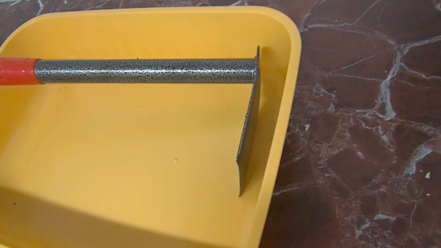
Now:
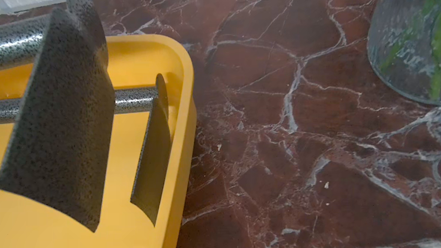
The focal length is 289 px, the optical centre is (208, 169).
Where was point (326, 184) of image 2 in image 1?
[427, 174]
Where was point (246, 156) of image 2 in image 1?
[336, 139]
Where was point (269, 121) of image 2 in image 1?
[364, 105]
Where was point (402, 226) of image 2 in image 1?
out of view
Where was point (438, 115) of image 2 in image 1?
out of view
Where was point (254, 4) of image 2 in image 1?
out of view
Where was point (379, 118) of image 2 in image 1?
out of view
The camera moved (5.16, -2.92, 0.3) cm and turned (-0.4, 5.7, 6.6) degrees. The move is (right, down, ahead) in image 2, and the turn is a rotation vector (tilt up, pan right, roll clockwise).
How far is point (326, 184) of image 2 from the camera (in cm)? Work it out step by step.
Same point in image 1: (427, 174)
Lens distortion: small
Corrected for the turn = (427, 174) rotated by (0.4, -5.7, -6.6) degrees = (384, 150)
Parallax in x = 384 − 326 = 58 px
Pixels from centre = 384 − 208 = 176 px
Depth = (focal length × move right − pixels from centre × move ahead) ÷ parallax = (289 × 5.16 − 176 × 0.3) ÷ 58 = (1491.24 − 52.8) ÷ 58 = 1438.44 ÷ 58 = 24.8 cm
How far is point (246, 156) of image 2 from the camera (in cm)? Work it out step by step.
Same point in image 1: (336, 139)
Lens distortion: small
Corrected for the turn = (336, 139) rotated by (0.4, -5.7, -6.6) degrees = (299, 126)
Parallax in x = 299 − 246 = 53 px
Pixels from centre = 299 − 208 = 91 px
Depth = (focal length × move right − pixels from centre × move ahead) ÷ parallax = (289 × 5.16 − 91 × 0.3) ÷ 53 = (1491.24 − 27.3) ÷ 53 = 1463.94 ÷ 53 = 27.6 cm
